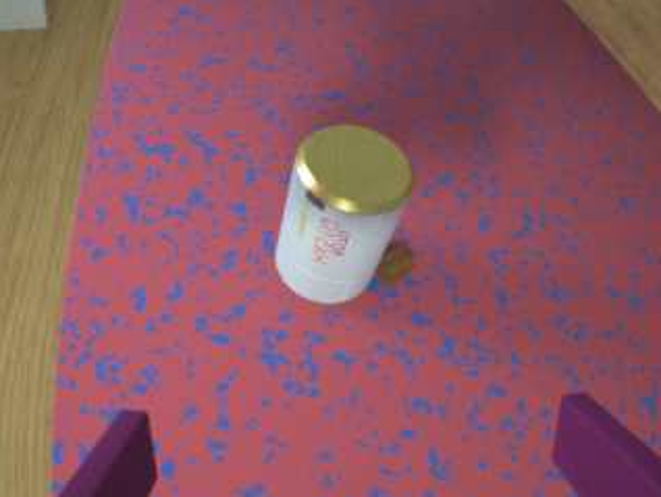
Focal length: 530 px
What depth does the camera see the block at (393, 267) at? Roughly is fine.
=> 39 centimetres
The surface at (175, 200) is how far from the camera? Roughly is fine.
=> 40 centimetres
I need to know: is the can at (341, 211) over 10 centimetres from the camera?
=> yes
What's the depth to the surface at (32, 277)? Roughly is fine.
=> 115 centimetres
